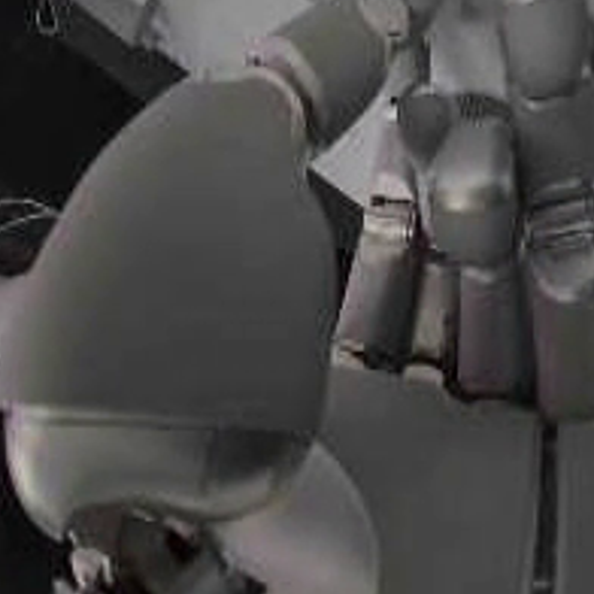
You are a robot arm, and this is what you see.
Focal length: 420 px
Input: i need the depth for the surface at (19,140)
Use inches. Answer in JSON.
Output: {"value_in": 36.0}
Input: What's the camera depth reading for the surface at (225,7)? Use inches. Answer in JSON.
Output: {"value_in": 7.8}
Input: Q: distance between the surface at (471,95) and the surface at (222,34)? Use inches. Answer in JSON.
Output: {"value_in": 6.2}
Input: Give me the depth of the surface at (140,22). Use inches. Answer in JSON.
Output: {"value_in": 9.6}
Input: the camera and the surface at (13,150) more than 30 in apart? Answer in JSON.
Output: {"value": true}
Input: Find the real distance, not the image one, between the surface at (19,140) and the surface at (225,7). Use inches. Answer in JSON.
Output: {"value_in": 39.9}
